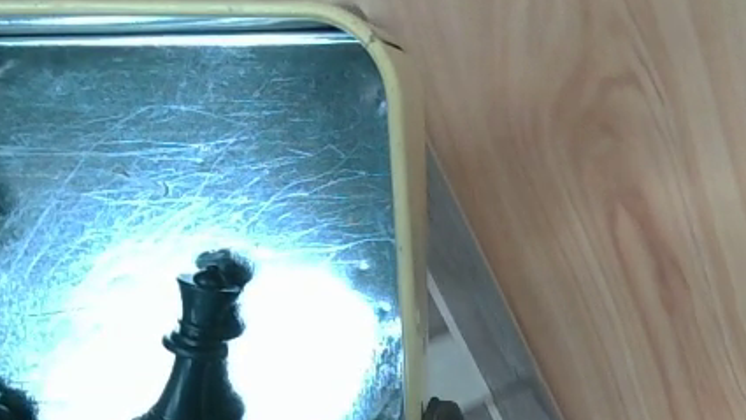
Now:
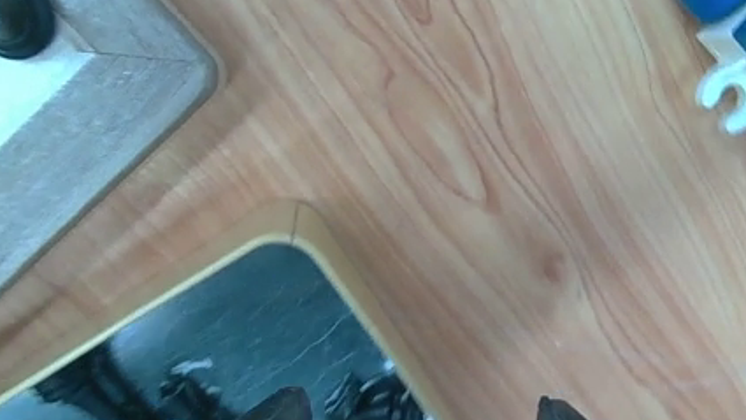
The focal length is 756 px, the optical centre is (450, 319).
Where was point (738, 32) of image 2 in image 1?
out of view
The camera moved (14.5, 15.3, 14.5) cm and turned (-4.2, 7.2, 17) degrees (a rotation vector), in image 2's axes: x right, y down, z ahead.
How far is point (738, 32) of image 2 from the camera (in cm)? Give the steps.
In image 1: out of view, so can't triangulate
Estimated depth ≈ 19.2 cm
